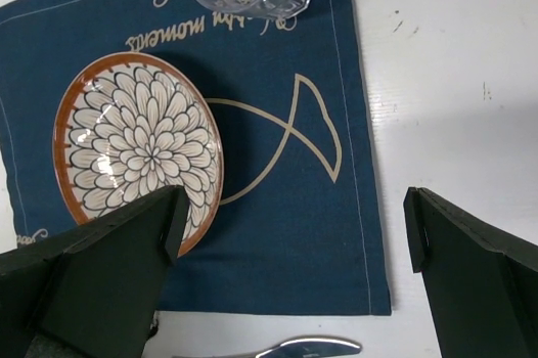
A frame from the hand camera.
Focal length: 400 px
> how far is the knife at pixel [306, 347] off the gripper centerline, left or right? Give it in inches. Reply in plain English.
0.1 in right, approximately.
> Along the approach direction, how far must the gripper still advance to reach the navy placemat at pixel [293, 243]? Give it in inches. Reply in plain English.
Approx. 3.5 in.
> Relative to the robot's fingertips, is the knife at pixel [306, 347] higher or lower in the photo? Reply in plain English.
The knife at pixel [306, 347] is lower in the photo.
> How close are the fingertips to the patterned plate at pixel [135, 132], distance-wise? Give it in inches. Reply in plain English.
Roughly 12.5 in.
